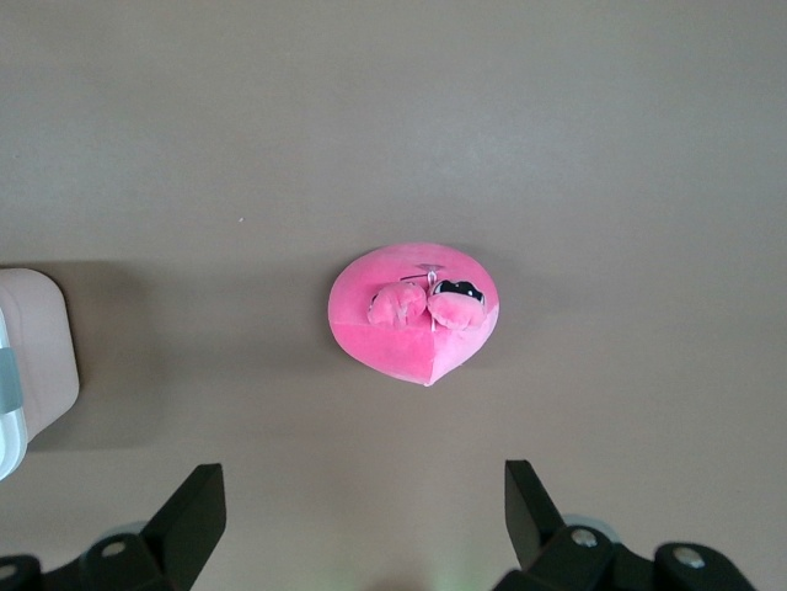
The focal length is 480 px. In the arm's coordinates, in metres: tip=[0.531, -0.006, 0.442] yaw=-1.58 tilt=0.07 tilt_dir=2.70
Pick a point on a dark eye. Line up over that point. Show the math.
Dark eye: at (465, 288)
Where the gripper would land: (390, 308)
Offset right in the picture: about 0.070 m
Offset up in the picture: about 0.017 m
Picture right, in the arm's axes = (cos(yaw), sin(yaw)) = (cos(-1.58), sin(-1.58)) = (-0.009, -1.000)
Picture up, in the arm's axes = (-sin(yaw), cos(yaw)) = (1.000, -0.009)
Move = offset right * picture right + offset up * picture up = 0.070 * (-0.009, -1.000) + 0.017 * (1.000, -0.009) = (0.016, -0.070) m
Target = tip + move = (0.531, -0.006) + (0.016, -0.070) = (0.547, -0.076) m
Length of the move = sqrt(0.016^2 + (-0.070)^2) = 0.072 m
Lined up before the move (within 0.02 m)? 0.072 >= 0.02, so no
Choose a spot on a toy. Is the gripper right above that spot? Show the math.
Toy: at (413, 307)
Where the gripper would land: (390, 308)
Offset right in the picture: about 0.022 m
Offset up in the picture: about 0.001 m
Picture right, in the arm's axes = (cos(yaw), sin(yaw)) = (cos(-1.58), sin(-1.58)) = (-0.009, -1.000)
Picture up, in the arm's axes = (-sin(yaw), cos(yaw)) = (1.000, -0.009)
Move = offset right * picture right + offset up * picture up = 0.022 * (-0.009, -1.000) + 0.001 * (1.000, -0.009) = (0.001, -0.022) m
Target = tip + move = (0.531, -0.006) + (0.001, -0.022) = (0.532, -0.028) m
Length of the move = sqrt(0.001^2 + (-0.022)^2) = 0.022 m
Lined up (within 0.02 m)? 0.022 >= 0.02, so no
